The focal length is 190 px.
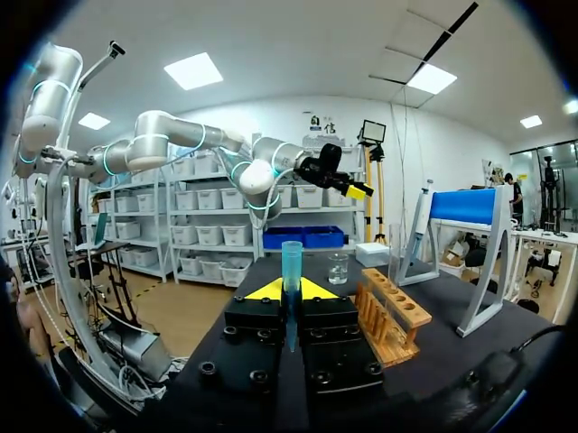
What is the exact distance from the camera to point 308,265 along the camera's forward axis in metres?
0.75

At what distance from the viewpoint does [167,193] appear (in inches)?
80.17

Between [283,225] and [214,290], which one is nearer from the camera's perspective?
[214,290]

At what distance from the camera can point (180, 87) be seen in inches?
74.39

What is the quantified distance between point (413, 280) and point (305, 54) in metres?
2.24

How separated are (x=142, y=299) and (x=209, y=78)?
2761mm

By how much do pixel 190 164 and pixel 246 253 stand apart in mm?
1311

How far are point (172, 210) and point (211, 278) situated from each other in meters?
1.01

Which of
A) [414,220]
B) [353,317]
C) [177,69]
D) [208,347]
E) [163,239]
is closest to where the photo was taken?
[353,317]

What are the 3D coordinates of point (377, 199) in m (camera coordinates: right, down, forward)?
(1.165, -0.154, 2.462)

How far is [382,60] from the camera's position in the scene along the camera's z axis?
59.31 inches

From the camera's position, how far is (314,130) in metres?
2.50

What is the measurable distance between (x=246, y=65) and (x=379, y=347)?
2.54 metres

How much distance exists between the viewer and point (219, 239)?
2.10 meters

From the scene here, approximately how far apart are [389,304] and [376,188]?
2.44 metres

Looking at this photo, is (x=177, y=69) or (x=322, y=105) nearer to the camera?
(x=177, y=69)

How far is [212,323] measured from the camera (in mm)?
1330

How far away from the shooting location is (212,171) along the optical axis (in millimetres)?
2040

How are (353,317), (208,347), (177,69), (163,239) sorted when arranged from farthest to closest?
(163,239) → (177,69) → (208,347) → (353,317)

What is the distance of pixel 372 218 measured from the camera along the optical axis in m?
2.47

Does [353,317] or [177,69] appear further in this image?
[177,69]

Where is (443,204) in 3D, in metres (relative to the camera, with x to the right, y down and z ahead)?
(0.365, -0.016, 0.355)

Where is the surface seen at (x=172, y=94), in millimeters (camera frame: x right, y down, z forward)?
(-1752, -1705, 1982)
